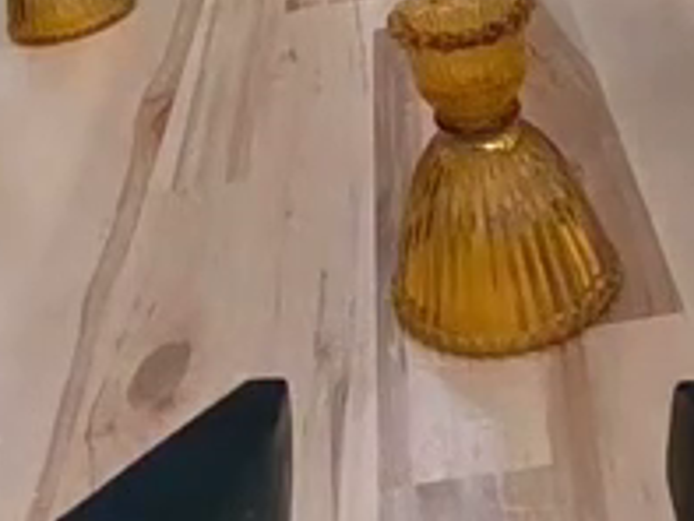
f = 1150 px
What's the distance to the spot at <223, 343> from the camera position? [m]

0.355 metres or so.

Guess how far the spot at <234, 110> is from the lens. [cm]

The spot at <234, 110> sits about 48.5 centimetres away.

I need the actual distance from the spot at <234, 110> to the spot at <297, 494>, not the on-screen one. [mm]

Approximately 228 millimetres.

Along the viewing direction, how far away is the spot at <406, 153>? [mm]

Its depth is about 427 millimetres.

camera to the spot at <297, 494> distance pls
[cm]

Approximately 29.6 centimetres.

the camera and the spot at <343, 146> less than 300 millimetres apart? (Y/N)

N

